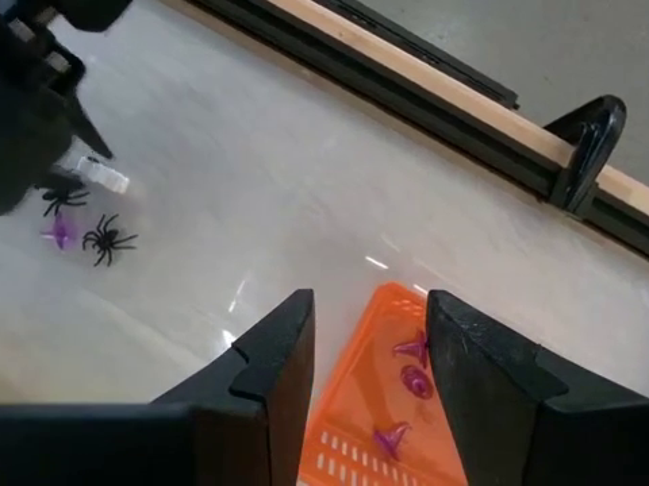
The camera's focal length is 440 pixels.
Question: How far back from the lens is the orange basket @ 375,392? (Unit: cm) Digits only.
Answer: 27.8

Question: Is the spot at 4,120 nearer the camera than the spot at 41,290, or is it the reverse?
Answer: spot at 4,120

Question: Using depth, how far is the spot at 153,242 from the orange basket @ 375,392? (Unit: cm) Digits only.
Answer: 17.1

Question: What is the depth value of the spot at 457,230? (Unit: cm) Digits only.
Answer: 28.5

